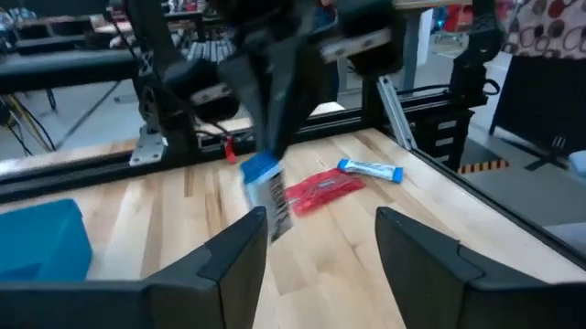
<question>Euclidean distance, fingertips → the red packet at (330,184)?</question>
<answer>31.0 cm.</answer>
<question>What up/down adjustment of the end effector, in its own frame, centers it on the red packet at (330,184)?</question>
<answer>10.9 cm down.</answer>
